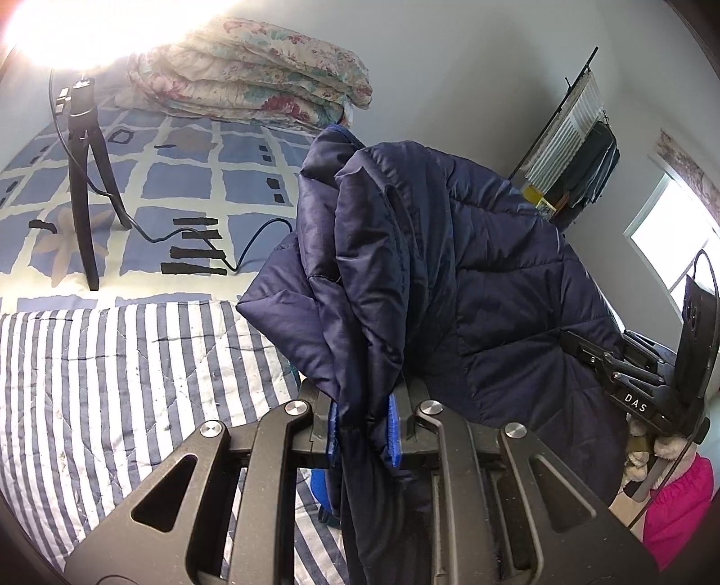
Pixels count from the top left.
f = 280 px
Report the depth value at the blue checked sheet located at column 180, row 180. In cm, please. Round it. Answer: approx. 36 centimeters
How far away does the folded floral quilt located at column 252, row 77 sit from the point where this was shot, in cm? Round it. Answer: approx. 49 centimeters
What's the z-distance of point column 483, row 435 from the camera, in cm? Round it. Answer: approx. 6 centimeters
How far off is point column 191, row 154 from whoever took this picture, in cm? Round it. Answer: approx. 42 centimeters
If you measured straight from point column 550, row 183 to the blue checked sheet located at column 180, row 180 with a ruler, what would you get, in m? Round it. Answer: approx. 2.23 meters
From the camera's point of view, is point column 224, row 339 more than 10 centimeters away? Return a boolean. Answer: true
